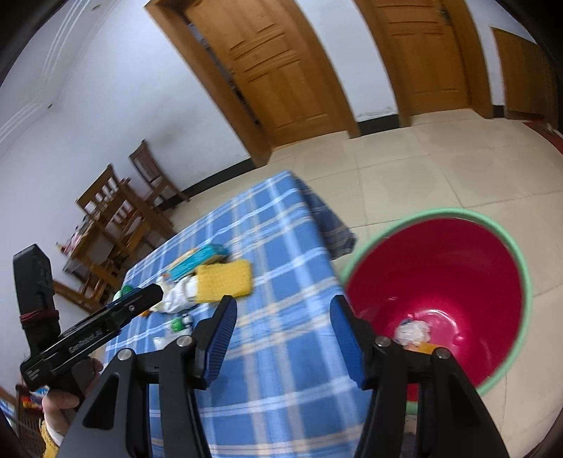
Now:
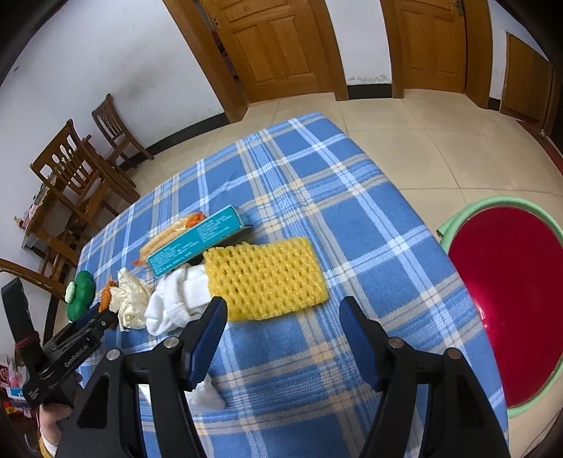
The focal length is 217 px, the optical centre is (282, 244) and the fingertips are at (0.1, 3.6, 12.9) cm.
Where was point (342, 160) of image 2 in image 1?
[287, 209]
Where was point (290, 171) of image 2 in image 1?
[256, 219]
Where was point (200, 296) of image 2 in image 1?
[193, 291]
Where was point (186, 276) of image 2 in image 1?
[189, 280]
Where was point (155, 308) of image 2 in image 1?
[170, 296]
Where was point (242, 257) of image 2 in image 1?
[215, 269]
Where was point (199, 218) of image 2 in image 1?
[197, 249]
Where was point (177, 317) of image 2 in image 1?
[181, 301]
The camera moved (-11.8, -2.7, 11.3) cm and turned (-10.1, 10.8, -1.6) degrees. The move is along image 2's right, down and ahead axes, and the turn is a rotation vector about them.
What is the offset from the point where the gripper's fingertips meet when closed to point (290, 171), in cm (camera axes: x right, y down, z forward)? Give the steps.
Same point in image 1: (256, 219)
Lens distortion: small
Corrected for the turn = (256, 219) rotated by (10.1, -10.8, 1.6) degrees = (212, 176)
Disparity in x = 212 - 290 = -78 px
Pixels from centre = 212 - 282 = -70 px
Depth = (focal length × move right - pixels from centre × move ahead) / disparity = (217 × (-11.8) - (-70) × 11.3) / (-78) = (-2560.6 - (-791)) / (-78) = -1769.6 / (-78) = 22.7 cm
Right of the camera ≈ 0.9 cm
Down from the camera ≈ -8.0 cm
Offset = (right, down, depth) - fingertips = (0.9, -8.0, 22.7) - (0.1, 3.6, 12.9) = (0.8, -11.6, 9.8) cm
If I closed now, would that point be between the fingertips? no
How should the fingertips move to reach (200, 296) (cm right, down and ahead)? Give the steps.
Same point in image 1: (193, 291)
Lens distortion: too large to triangulate
Depth ≈ 15.7 cm
Right of the camera ≈ -6.4 cm
Down from the camera ≈ 4.0 cm
Offset = (right, down, depth) - fingertips = (-6.4, 4.0, 15.7) - (0.1, 3.6, 12.9) = (-6.5, 0.4, 2.8) cm
If I closed now, would that point be between the fingertips? no
